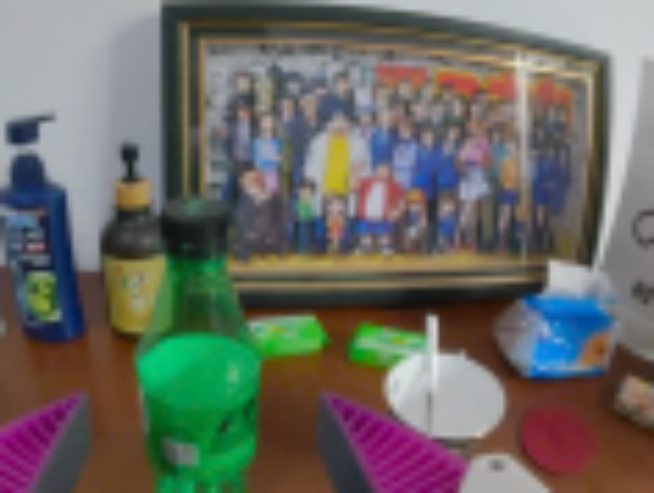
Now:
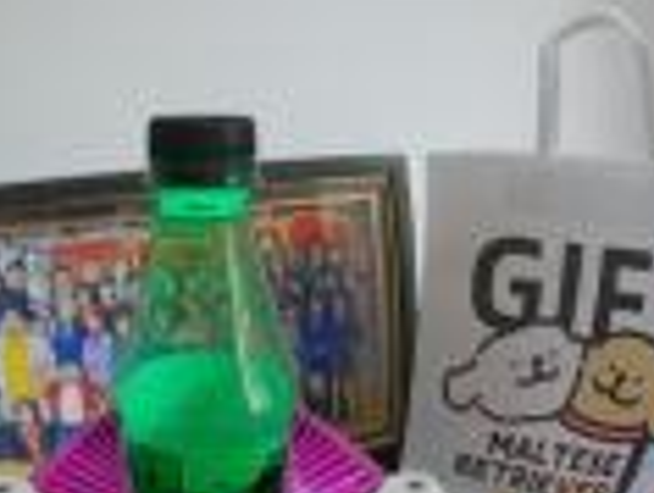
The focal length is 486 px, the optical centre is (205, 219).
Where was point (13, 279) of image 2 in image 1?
[339, 88]
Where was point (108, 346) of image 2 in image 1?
[413, 154]
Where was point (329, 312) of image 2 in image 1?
[557, 159]
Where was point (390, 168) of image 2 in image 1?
[601, 61]
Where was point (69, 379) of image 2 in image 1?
[378, 178]
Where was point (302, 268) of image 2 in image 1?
[543, 120]
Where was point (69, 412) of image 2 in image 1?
[372, 208]
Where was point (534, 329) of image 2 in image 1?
out of view
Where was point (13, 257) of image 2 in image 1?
[340, 69]
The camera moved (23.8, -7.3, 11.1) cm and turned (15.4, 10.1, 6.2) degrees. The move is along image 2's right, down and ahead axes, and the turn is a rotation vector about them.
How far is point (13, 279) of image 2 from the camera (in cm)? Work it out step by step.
In image 1: (339, 88)
Lens distortion: too large to triangulate
Estimated depth ≈ 45.2 cm
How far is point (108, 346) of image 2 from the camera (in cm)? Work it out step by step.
In image 1: (413, 154)
Lens distortion: too large to triangulate
Estimated depth ≈ 45.6 cm
